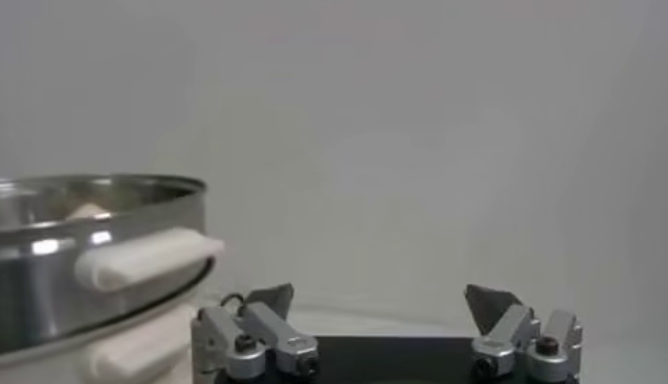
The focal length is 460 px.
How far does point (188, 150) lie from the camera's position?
713 mm

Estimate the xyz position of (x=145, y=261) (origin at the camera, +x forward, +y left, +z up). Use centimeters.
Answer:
(29.3, 11.7, -4.3)

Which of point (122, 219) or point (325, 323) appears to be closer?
point (122, 219)

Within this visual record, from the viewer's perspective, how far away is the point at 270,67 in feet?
2.132

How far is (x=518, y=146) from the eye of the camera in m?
0.558

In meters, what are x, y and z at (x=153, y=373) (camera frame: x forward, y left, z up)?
(0.350, 0.134, -0.135)

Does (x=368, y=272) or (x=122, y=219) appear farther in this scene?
(x=368, y=272)

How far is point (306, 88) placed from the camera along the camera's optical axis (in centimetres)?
63.6

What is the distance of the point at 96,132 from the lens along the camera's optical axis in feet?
2.499

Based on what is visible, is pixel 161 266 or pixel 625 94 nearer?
pixel 161 266

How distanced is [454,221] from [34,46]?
728 mm

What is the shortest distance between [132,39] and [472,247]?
0.589 m

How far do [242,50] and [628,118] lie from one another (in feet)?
1.664

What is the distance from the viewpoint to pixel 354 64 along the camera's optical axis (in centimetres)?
61.0

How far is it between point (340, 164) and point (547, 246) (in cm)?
28.9

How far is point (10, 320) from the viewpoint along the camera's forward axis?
0.274 m

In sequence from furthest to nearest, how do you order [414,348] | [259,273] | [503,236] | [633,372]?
1. [259,273]
2. [503,236]
3. [633,372]
4. [414,348]

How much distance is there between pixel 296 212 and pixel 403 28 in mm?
291

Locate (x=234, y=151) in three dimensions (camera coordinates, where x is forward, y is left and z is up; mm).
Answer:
(687, 146, 59)

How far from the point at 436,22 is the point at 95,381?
1.674ft

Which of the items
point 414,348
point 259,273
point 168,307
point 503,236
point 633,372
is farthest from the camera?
point 259,273

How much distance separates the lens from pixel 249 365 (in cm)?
14.4

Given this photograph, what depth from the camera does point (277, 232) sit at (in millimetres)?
682
